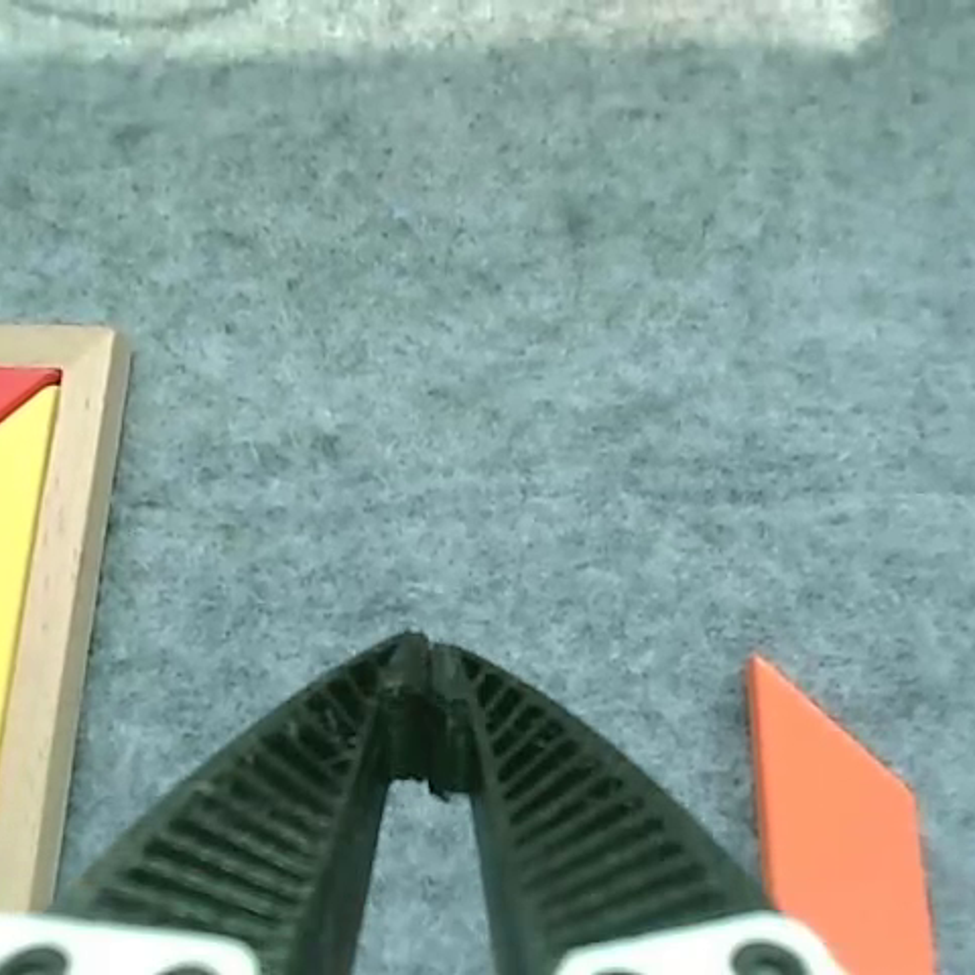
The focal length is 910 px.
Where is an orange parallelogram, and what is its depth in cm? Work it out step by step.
Position in the image: (833, 833)
Opposite edges: (757, 824), (917, 807)
Size in the image = √((917 − 757)² + (824 − 807)²) = 161 px
Actual size ≈ 2.7 cm
Distance = focal length × actual size / size in the image = 910 × 2.7 / 161 = 15.3 cm
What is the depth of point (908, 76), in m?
0.202
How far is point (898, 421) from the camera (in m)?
0.182
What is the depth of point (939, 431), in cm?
18.1
